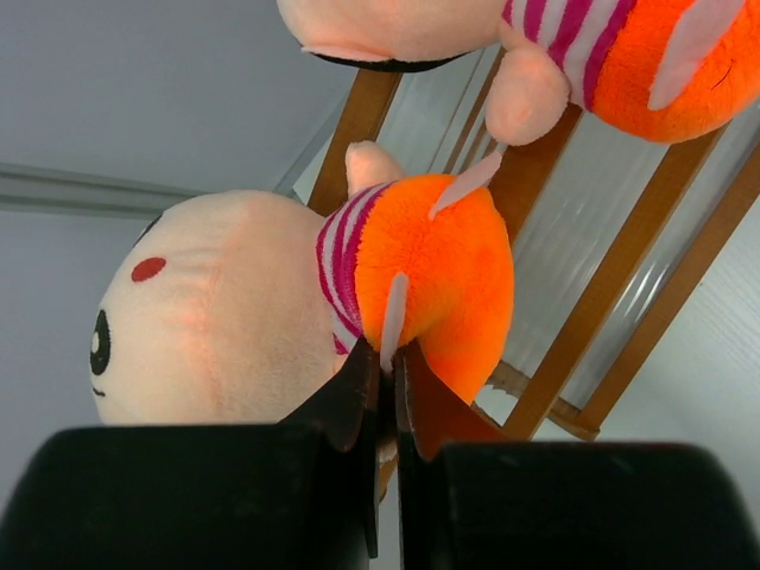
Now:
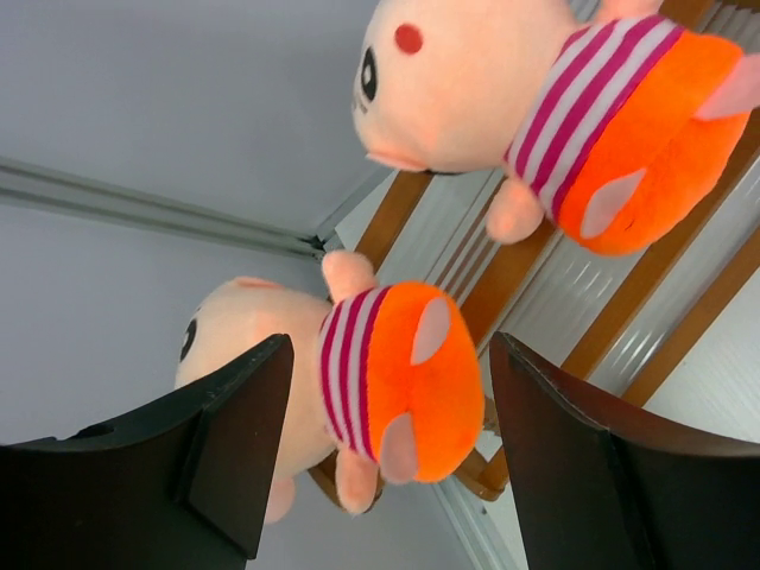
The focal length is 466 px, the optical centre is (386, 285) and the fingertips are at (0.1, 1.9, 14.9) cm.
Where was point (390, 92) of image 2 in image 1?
out of view
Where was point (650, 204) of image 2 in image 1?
[757, 37]
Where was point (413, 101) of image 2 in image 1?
out of view
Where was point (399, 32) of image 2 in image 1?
out of view
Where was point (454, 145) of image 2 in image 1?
[425, 6]
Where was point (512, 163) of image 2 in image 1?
[518, 21]
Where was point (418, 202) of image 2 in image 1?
[380, 130]
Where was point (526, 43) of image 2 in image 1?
out of view
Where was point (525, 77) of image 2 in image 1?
out of view
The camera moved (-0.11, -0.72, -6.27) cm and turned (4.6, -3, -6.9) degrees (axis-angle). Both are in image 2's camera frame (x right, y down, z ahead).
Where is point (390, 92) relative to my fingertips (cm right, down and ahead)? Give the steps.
Match in image 1: out of view, so can't triangulate
Depth ≈ 19.6 cm
Right of the camera = (x - centre x) * depth / focal length = (390 - 386) * 19.6 / 466 = 0.2 cm
Down from the camera = (y - centre y) * depth / focal length = (92 - 285) * 19.6 / 466 = -8.1 cm
Offset = (right, down, depth) - fingertips = (0.2, -8.1, 19.6) - (0.1, 1.9, 14.9) = (0.1, -10.0, 4.7) cm
Is that point where the fingertips would close? no
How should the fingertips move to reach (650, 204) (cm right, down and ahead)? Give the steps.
Match in image 1: (757, 37)
Lens distortion: small
Corrected for the turn = (757, 37) rotated by (-4.6, 3, 6.9) degrees = (810, 121)
Parallax in x = 810 - 650 = 160 px
Pixels from centre = 810 - 386 = 424 px
Depth = (focal length * move right - pixels from centre * move ahead) / parallax = (466 * (-0.11) - 424 * (-6.27)) / 160 = (-51.26 - (-2658.48)) / 160 = 2607.22 / 160 = 16.3 cm
Right of the camera ≈ 9.4 cm
Down from the camera ≈ -2.9 cm
Offset = (right, down, depth) - fingertips = (9.4, -2.9, 16.3) - (0.1, 1.9, 14.9) = (9.3, -4.8, 1.4) cm
Is that point where the fingertips would close? no
